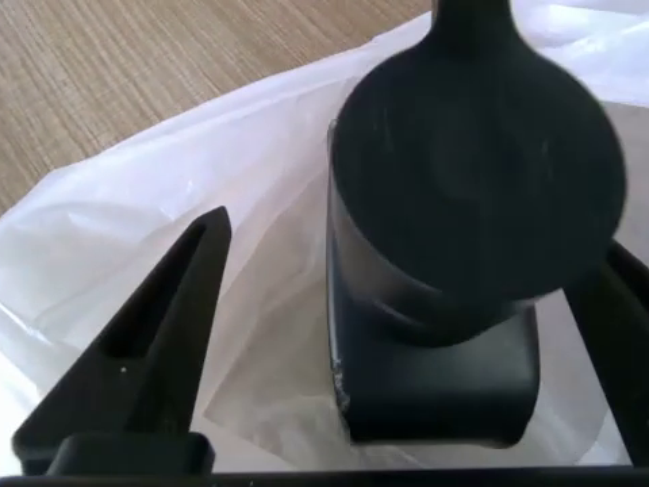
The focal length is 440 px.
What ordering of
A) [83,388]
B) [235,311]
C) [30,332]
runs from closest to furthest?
[83,388] < [30,332] < [235,311]

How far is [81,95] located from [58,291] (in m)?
0.109

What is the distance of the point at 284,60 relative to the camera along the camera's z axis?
0.207 meters

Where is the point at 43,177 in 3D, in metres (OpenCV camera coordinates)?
(-0.115, -0.027, 0.187)

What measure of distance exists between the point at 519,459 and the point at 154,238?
14.6 centimetres

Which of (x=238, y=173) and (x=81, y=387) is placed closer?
(x=81, y=387)

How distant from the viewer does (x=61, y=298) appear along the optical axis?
0.136 metres

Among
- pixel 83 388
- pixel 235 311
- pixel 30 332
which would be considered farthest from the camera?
pixel 235 311

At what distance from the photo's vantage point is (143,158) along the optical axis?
0.468 ft

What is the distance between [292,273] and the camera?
0.173m

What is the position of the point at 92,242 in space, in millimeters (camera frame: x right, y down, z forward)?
(-71, 0, 139)

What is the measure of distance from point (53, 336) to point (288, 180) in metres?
0.090

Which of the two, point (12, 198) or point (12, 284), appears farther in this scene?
point (12, 198)

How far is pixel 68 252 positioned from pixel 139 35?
128 mm

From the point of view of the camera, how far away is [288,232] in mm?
170

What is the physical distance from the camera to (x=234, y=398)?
164 millimetres

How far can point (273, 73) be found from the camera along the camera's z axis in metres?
0.204

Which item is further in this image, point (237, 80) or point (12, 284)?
point (237, 80)

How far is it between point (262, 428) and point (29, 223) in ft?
0.329

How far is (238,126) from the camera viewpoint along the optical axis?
149 millimetres

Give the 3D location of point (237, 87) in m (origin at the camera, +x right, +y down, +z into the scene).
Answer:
(-0.039, -0.071, 0.200)

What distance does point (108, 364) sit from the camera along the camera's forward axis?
0.076 meters

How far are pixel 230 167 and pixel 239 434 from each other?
94mm
